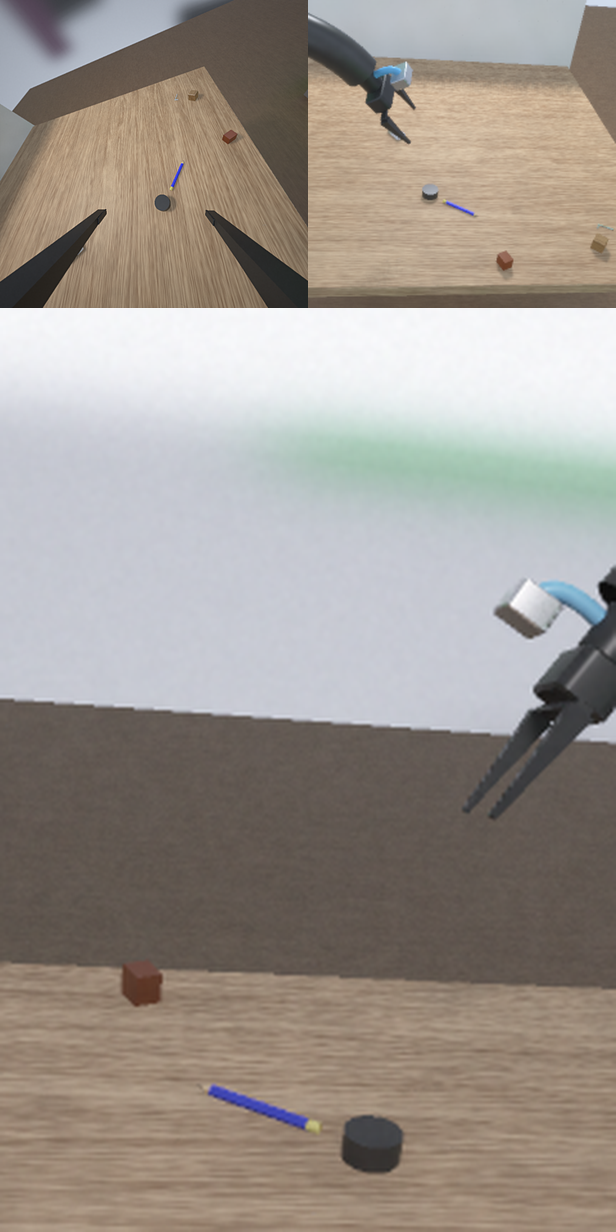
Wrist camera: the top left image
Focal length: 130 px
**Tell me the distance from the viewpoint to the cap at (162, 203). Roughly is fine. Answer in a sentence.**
In camera coordinates, the cap at (162, 203) has a depth of 33cm.

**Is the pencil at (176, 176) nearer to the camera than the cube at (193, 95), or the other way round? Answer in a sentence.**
Of the cube at (193, 95) and the pencil at (176, 176), the one in front from the camera's view is the pencil.

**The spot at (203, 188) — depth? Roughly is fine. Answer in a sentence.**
The depth of the spot at (203, 188) is 34cm.

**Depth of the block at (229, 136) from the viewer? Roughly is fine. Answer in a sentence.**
The distance between the lens and the block at (229, 136) is 36cm.

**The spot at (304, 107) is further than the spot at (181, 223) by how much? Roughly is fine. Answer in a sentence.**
Along the optical axis, the spot at (304, 107) lies beyond the spot at (181, 223) by 92cm.

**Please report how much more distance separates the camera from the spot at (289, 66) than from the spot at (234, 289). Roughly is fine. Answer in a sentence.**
How much farther the spot at (289, 66) is than the spot at (234, 289) from the camera: 131cm.

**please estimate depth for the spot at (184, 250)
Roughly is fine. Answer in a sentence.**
From the lens, the spot at (184, 250) is about 28cm away.

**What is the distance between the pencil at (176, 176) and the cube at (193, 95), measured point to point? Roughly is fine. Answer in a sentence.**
Taking depth into account, the pencil at (176, 176) and the cube at (193, 95) are 33cm apart.

